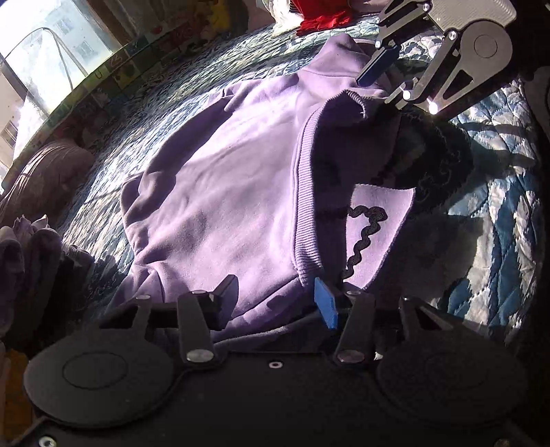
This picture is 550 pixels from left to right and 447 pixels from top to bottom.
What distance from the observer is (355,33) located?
1.585 feet

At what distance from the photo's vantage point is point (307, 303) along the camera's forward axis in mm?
158

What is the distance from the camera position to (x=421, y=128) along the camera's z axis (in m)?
0.204

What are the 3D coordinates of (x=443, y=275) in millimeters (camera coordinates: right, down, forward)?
(111, 35, 142)

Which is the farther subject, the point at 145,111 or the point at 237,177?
the point at 145,111

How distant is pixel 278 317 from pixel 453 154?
19.7 cm

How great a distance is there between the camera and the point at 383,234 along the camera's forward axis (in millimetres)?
146

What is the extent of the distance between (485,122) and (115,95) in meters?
1.848

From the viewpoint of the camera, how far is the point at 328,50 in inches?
11.37

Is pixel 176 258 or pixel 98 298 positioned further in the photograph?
pixel 98 298

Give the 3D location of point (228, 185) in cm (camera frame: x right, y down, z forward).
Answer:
(-5.2, -3.9, 27.5)

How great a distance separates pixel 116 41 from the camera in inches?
44.91

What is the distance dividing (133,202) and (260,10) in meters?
1.342

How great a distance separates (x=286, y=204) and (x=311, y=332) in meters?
0.110

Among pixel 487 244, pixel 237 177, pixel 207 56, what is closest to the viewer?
pixel 487 244

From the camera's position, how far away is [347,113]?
0.577 ft

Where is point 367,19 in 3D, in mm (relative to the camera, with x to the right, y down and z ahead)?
(272, -603, 550)

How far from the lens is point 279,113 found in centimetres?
33.4

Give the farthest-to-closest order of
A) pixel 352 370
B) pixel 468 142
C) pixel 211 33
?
pixel 211 33 → pixel 468 142 → pixel 352 370

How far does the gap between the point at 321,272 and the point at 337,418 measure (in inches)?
4.25

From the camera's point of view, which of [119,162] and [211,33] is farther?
[211,33]

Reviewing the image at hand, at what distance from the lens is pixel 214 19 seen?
1.340 metres

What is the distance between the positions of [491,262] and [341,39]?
323 mm
